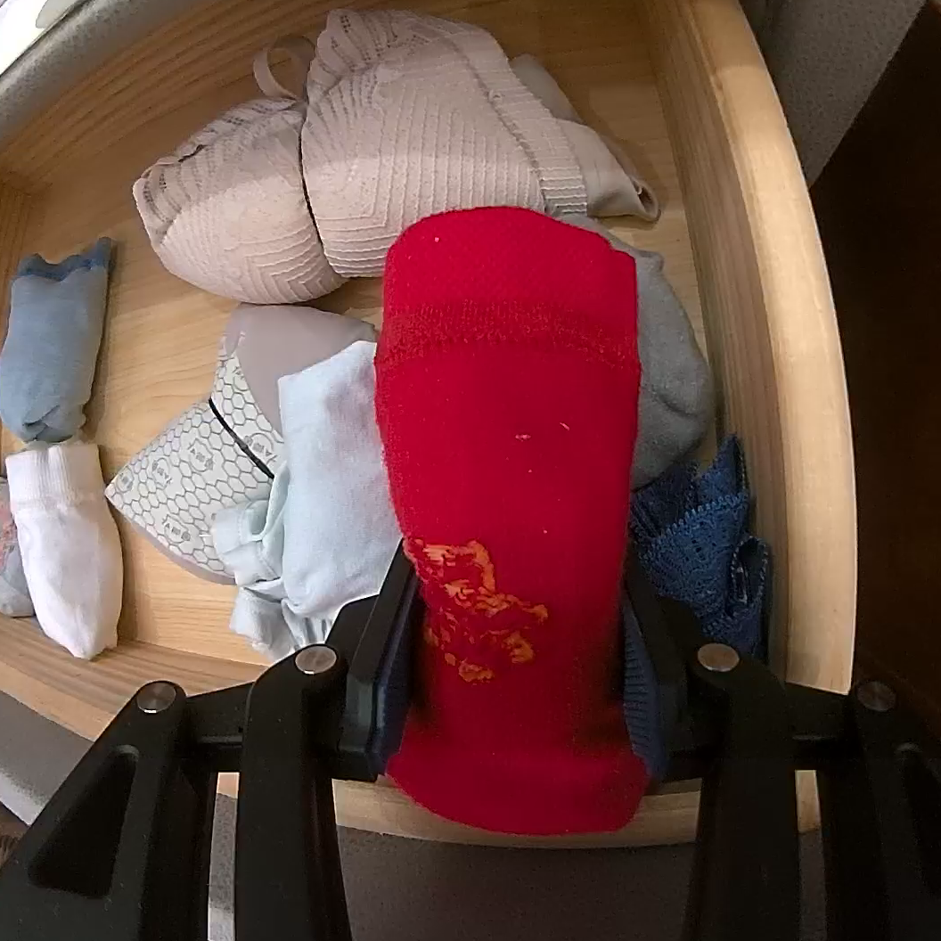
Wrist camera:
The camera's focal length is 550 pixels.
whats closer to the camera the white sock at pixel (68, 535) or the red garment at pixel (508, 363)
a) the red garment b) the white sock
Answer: a) the red garment
